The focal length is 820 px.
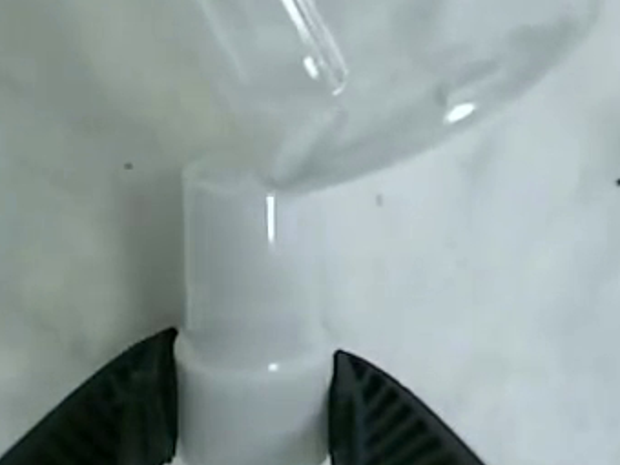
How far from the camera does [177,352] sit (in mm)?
122

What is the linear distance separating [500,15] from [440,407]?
0.062 metres

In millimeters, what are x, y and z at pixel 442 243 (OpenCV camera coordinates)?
(21, 2, 129)

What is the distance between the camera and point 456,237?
0.129 meters

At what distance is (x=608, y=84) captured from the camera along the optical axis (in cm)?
12.5

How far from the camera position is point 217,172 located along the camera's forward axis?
0.386 ft

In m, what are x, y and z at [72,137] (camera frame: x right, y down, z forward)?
(-0.035, -0.014, 0.121)

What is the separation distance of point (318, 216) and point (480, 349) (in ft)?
0.115

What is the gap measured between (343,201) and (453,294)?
0.023 m

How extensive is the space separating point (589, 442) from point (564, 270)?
0.031m

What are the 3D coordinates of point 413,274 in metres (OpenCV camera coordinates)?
(0.016, 0.007, 0.130)

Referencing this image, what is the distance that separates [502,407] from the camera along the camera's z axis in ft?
0.447

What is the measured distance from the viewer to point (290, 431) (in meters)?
0.122

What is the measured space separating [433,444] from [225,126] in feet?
0.178

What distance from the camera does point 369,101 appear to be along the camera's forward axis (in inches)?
4.83

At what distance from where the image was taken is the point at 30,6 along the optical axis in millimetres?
116

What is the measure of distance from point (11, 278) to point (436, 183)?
6.7cm

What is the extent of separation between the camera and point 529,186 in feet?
0.420
